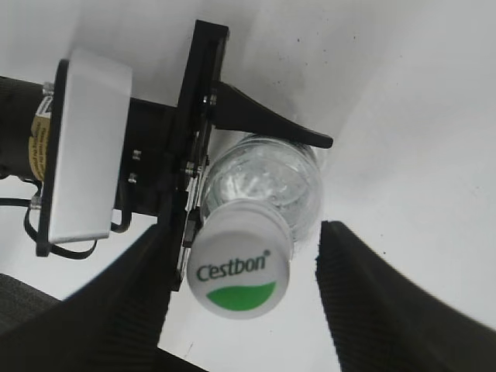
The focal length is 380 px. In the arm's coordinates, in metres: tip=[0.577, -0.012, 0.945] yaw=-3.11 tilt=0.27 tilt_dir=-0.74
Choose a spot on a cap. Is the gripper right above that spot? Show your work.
Cap: pixel (239, 266)
Spot straight below the gripper: (246, 251)
Error right in the image ~ 0.000 m
Error up in the image ~ -0.001 m
Image right, in the arm's axes = (cos(yaw), sin(yaw)) = (cos(-3.11), sin(-3.11)) = (-1.000, -0.032)
Image up, in the arm's axes = (-sin(yaw), cos(yaw)) = (0.032, -1.000)
Move = error right * image right + error up * image up = 0.000 * (-1.000, -0.032) + (-0.001) * (0.032, -1.000) = (0.000, 0.001) m
New position = tip + move = (0.577, -0.012) + (0.000, 0.001) = (0.577, -0.011) m
Length of the move = sqrt(0.000**2 + 0.001**2) = 0.001 m
Lined up (within 0.02 m)? 0.001 < 0.02, so yes
